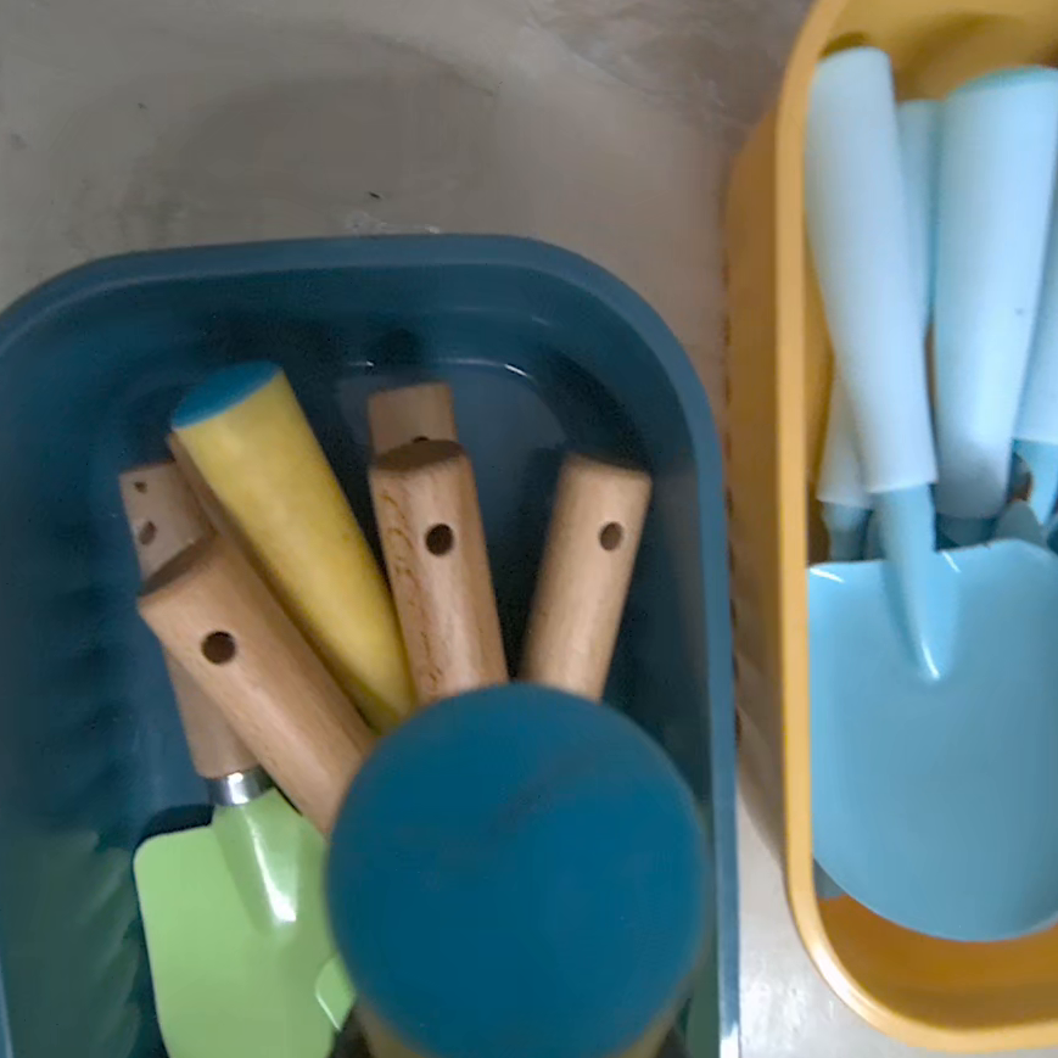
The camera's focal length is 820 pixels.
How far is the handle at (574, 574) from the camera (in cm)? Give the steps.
Physical span ≈ 2.1 cm
Opposite edges: (541, 566), (628, 588)
Apparent span = √((628 - 541)² + (588 - 566)²) = 90 px
Depth = focal length × physical span / apparent span = 820 × 2.1 / 90 = 19.1 cm
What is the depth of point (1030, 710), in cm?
18.5
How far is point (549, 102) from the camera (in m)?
0.223
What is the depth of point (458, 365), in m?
0.226
